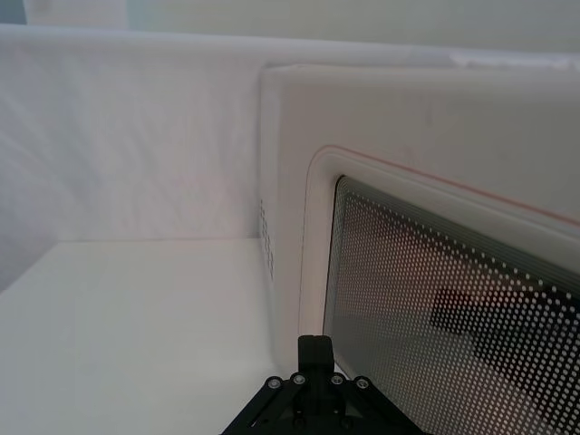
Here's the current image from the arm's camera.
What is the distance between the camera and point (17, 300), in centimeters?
40.0 cm
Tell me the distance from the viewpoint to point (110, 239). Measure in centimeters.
54.7 cm
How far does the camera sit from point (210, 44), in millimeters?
466 mm
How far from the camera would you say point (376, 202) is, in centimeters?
17.4 cm
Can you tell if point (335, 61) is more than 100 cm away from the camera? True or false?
false
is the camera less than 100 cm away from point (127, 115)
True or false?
true
